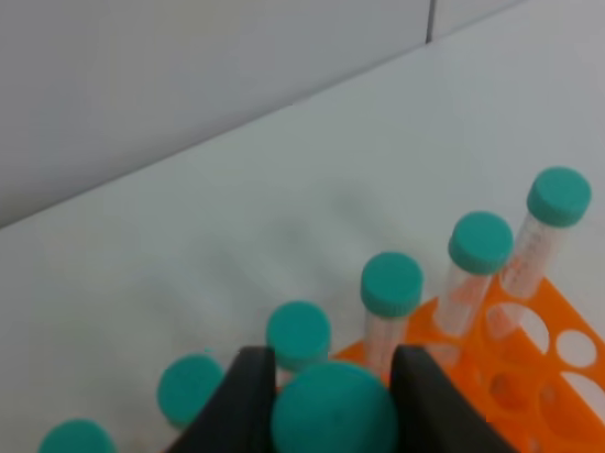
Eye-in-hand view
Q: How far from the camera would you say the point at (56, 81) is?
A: Close to 34.8 cm.
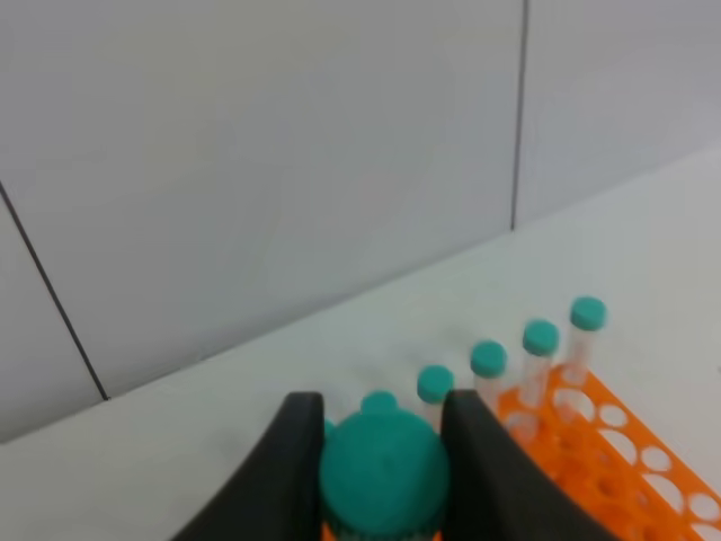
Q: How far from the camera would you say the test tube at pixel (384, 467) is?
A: Close to 10.6 cm.
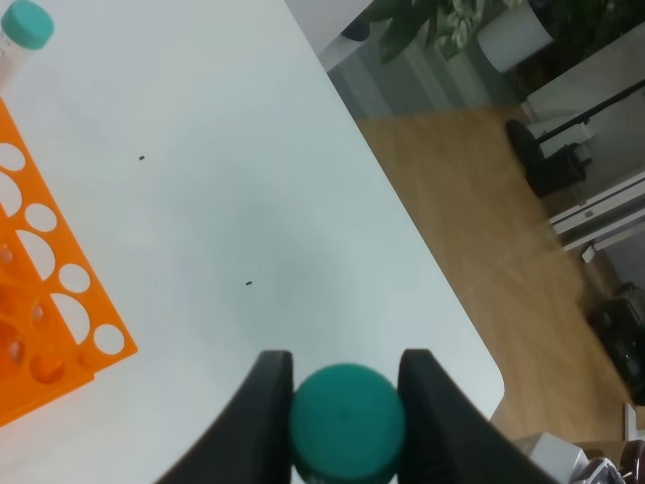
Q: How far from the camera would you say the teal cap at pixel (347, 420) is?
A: Close to 10.5 cm.
